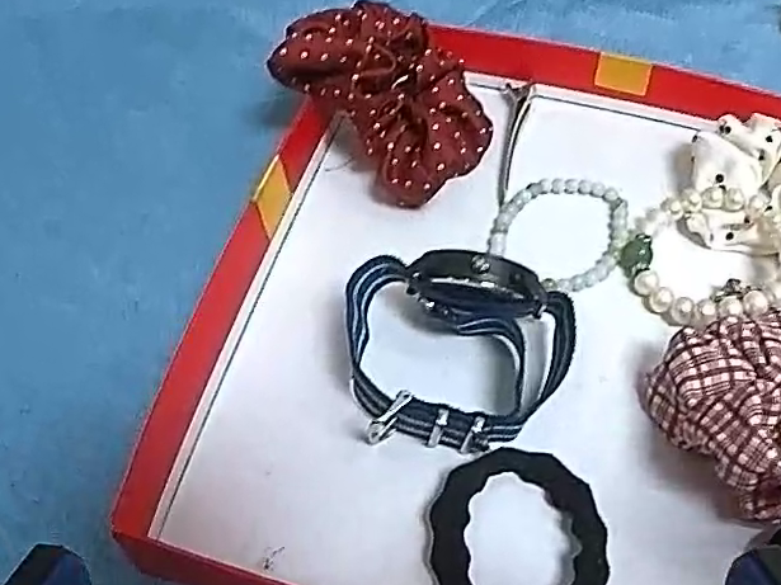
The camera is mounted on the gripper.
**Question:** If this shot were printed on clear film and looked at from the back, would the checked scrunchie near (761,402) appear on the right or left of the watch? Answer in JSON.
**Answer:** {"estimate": "left"}

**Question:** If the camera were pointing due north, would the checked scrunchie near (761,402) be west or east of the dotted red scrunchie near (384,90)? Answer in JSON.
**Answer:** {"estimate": "east"}

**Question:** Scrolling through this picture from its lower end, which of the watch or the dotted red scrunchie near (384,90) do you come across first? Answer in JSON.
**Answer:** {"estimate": "the watch"}

